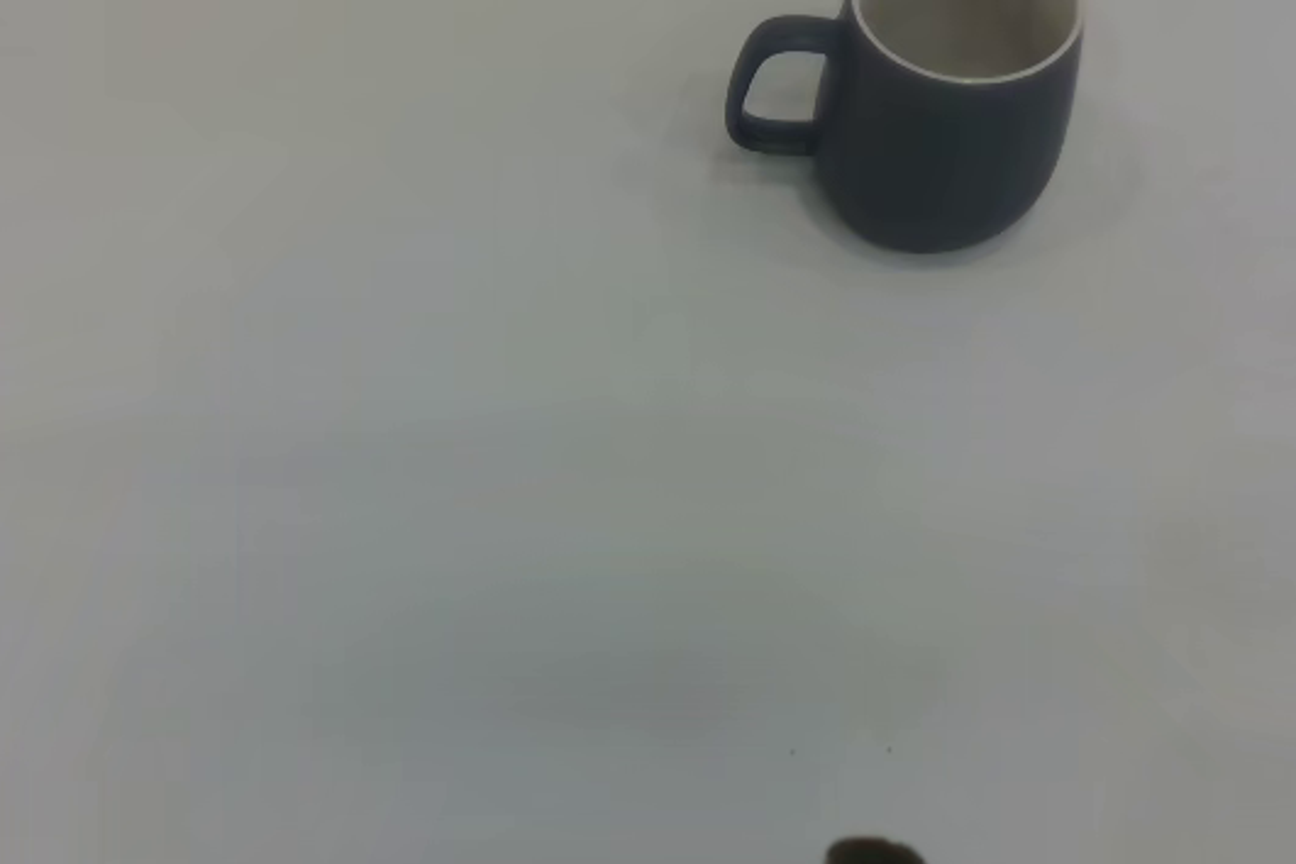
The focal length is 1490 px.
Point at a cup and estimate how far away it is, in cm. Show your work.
Position in the image: (933, 140)
Edges: (728, 126), (1065, 126)
Size in pixels = 1065 - 728 = 337 px
True size ≈ 12.3 cm
Depth = focal length · true size / size in pixels = 1490 · 12.3 / 337 = 54.4 cm
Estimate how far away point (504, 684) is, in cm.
49.4
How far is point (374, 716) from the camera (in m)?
0.490
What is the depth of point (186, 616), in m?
0.508
